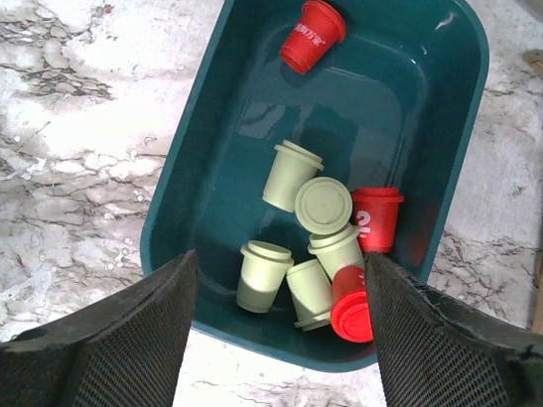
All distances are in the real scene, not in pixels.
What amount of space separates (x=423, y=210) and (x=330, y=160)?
0.079 metres

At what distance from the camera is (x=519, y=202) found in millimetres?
291

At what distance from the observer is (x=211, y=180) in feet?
0.938

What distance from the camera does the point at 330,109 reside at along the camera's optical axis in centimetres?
29.4

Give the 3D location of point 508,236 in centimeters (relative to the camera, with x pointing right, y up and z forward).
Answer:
(18.1, -2.5, 28.8)

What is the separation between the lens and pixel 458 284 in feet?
0.933

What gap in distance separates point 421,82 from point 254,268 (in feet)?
0.611

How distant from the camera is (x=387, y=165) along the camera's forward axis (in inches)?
11.43

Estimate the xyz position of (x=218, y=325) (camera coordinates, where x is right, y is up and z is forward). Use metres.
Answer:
(-0.030, -0.070, 0.222)

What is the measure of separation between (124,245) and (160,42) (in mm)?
156

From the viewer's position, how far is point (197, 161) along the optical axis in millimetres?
261

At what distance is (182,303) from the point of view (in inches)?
4.92

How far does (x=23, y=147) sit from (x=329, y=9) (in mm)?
241

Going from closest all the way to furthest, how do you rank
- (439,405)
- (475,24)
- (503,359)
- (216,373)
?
1. (503,359)
2. (439,405)
3. (475,24)
4. (216,373)

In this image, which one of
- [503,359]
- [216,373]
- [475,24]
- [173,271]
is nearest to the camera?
[503,359]

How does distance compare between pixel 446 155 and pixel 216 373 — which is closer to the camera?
pixel 446 155

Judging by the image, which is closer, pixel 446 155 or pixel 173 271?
pixel 173 271

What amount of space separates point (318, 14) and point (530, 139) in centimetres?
19.0

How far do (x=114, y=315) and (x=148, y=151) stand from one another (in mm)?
223

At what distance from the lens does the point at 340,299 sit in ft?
0.730

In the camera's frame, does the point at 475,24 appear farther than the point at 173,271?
Yes

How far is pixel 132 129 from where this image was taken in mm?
295

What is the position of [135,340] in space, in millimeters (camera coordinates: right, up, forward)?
(-30, -31, 87)
